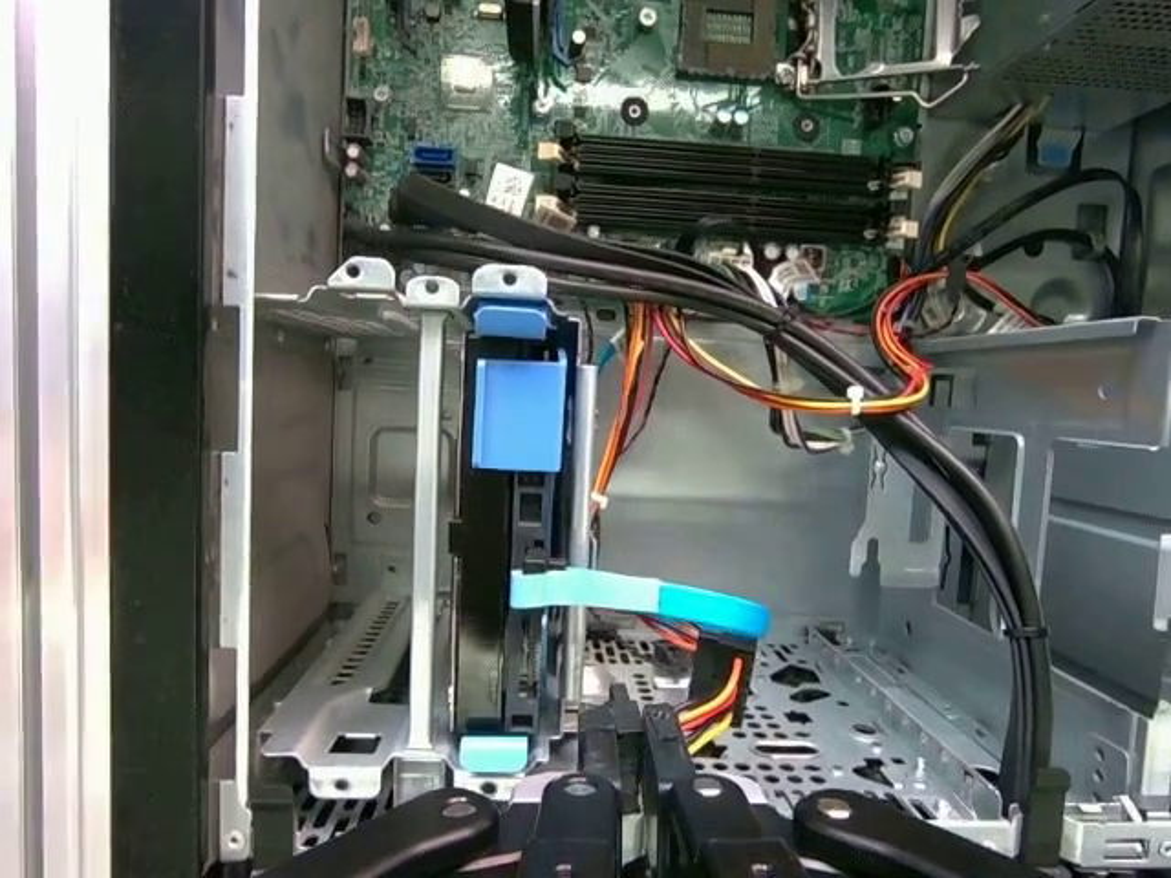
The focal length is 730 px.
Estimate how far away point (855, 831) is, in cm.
10.2
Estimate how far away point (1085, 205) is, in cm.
33.1
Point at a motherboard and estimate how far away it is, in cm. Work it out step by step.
Location: (641, 119)
Opposite edges: (349, 62), (894, 172)
Size in pixels = √((894 − 349)² + (172 − 62)²) = 556 px
Physical size ≈ 23.1 cm
Depth = focal length × physical size ÷ size in pixels = 730 × 23.1 ÷ 556 = 30.3 cm
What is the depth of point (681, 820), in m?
0.108
